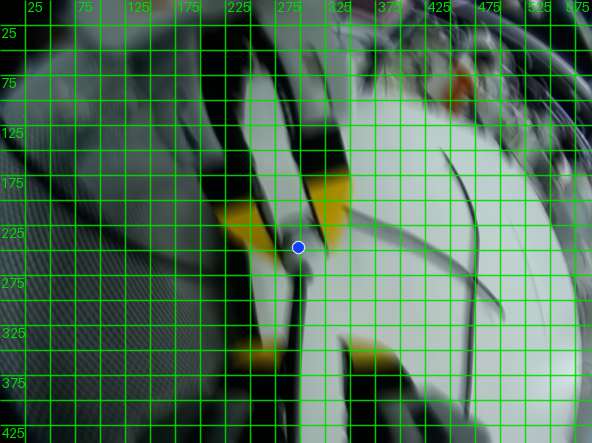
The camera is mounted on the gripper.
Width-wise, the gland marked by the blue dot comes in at 0.020 metres.
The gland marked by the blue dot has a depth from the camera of 0.107 metres.
